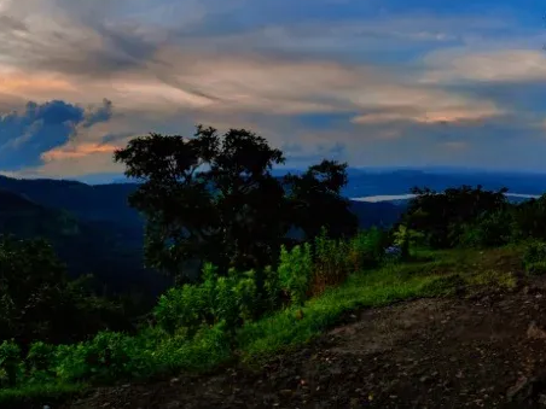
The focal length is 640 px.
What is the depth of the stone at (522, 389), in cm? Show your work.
Edges: (508, 400), (532, 377)
Physical size ≈ 29.2 cm
Apparent size = sqrt((532 - 508)^2 + (400 - 377)^2) = 33 px
Distance from the camera = focal length * physical size / apparent size = 640 * 29.2 / 33 = 566.3 cm
